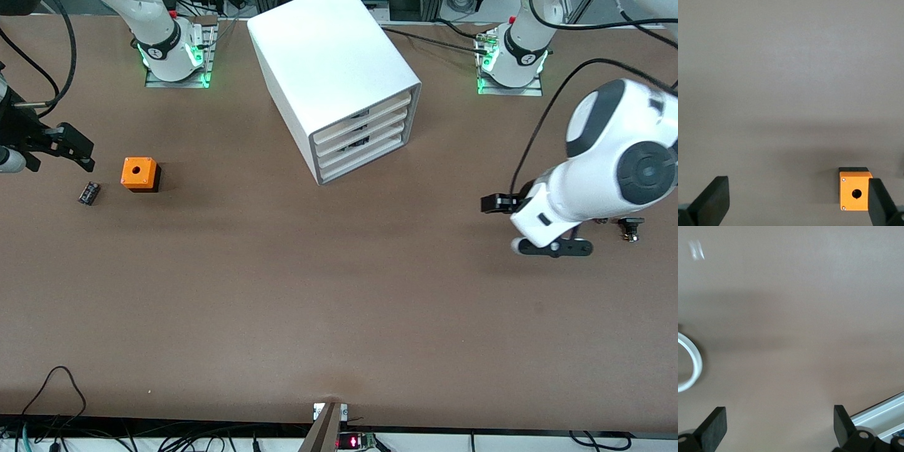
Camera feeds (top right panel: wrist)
required end effector move to reach the cube located at (854,191): Right 10.0 cm, down 19.4 cm, forward 35.0 cm
